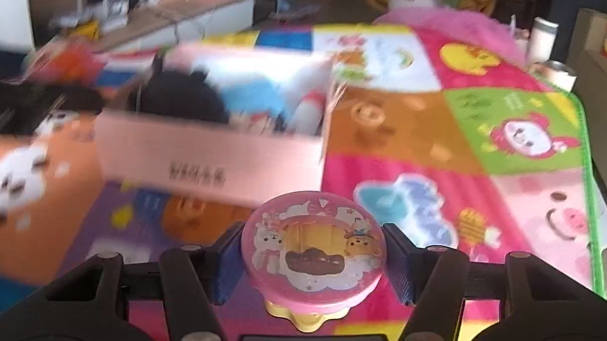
**Question:** If a sonar at the camera pinged, whose echo would come back first, the black plush toy @ (173, 93) or the pink lid @ (314, 251)? Return JSON.
**Answer:** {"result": "the pink lid"}

**Question:** If this photo were turned upside down, would the pink lid @ (314, 251) show up to the left or right of the black plush toy @ (173, 93)? Return JSON.
**Answer:** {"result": "left"}

**Question:** If the robot grabbed the black plush toy @ (173, 93) when it meant to grab the pink lid @ (314, 251), did it err to the right or left? Return JSON.
**Answer:** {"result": "left"}

